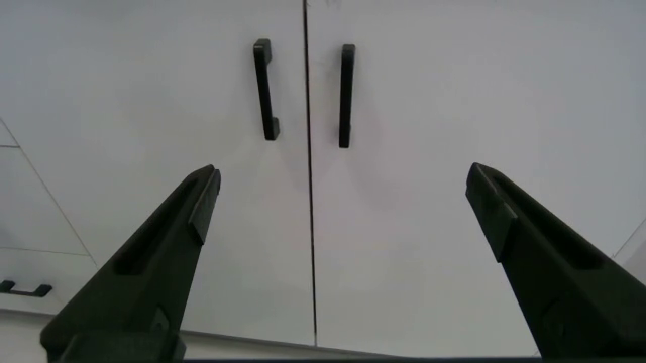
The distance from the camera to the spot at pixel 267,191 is 42.1 centimetres.
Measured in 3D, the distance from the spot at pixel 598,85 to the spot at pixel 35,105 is 59.6 centimetres.
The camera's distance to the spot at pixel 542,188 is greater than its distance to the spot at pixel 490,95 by 5.9 centimetres.
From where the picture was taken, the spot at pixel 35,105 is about 37.8 centimetres away.
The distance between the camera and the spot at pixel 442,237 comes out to 44.1 centimetres.
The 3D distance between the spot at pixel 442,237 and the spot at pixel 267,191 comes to 24.1 centimetres.
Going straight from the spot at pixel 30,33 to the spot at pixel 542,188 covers 57.2 centimetres.
